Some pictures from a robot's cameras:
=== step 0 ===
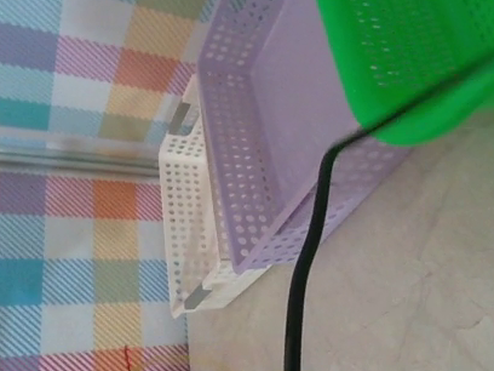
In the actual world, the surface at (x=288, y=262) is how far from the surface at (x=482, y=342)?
0.240 m.
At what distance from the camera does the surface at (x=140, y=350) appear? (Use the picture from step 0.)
0.898 m.
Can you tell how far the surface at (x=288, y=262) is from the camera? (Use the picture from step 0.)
0.516 m.
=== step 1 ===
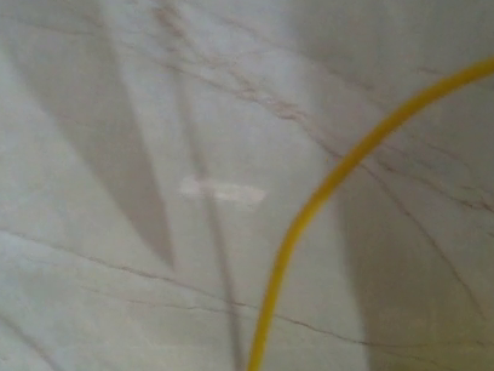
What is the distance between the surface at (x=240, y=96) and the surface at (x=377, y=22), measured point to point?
0.024 m.
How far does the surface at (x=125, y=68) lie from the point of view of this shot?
0.087 m.
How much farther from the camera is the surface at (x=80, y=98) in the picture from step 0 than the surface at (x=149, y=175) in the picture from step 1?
0.754 m.
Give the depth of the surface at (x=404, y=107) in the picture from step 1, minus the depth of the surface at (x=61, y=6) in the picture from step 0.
-0.600 m.
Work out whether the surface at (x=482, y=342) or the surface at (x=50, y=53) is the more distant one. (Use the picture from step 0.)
The surface at (x=50, y=53).
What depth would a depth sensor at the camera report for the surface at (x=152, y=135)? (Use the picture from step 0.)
0.970 m.
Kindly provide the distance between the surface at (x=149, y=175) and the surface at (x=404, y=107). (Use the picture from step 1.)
0.049 m.
